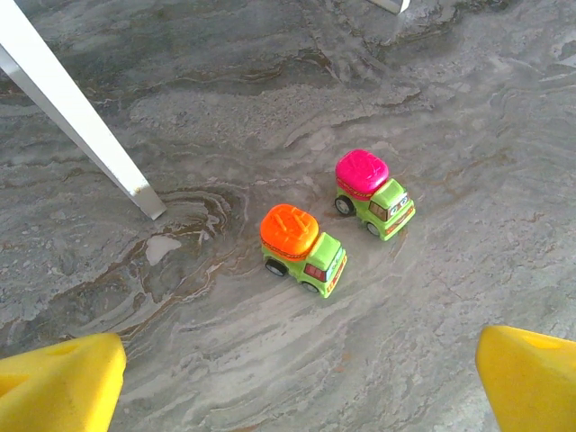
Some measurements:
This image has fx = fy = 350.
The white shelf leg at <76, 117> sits 14.7 cm from the camera.
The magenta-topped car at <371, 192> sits 20.2 cm from the camera.
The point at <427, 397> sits 17.9 cm from the camera.
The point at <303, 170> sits 24.5 cm from the camera.
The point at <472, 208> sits 22.9 cm from the camera.
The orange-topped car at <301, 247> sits 18.2 cm from the camera.
